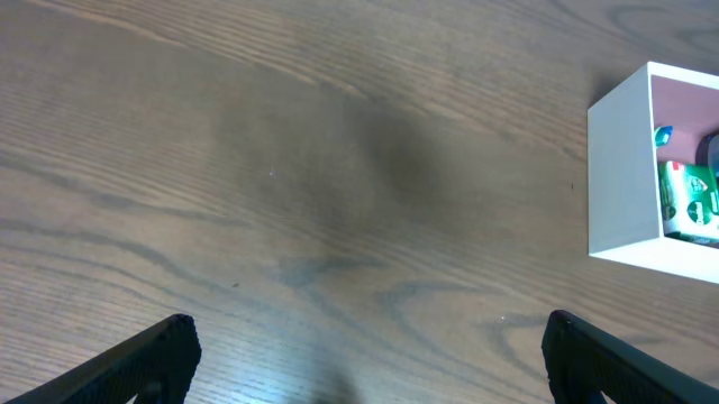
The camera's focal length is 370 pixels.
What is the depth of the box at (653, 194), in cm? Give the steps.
Physical size: about 21.3 cm
Edge pixels: (653, 63), (653, 268)
Size in the image = 268 - 63 = 205 px
Distance from the camera = focal length * physical size / size in the image = 370 * 21.3 / 205 = 38.4 cm
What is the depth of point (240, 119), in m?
0.398
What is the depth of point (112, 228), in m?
0.349
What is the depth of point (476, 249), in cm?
38.5
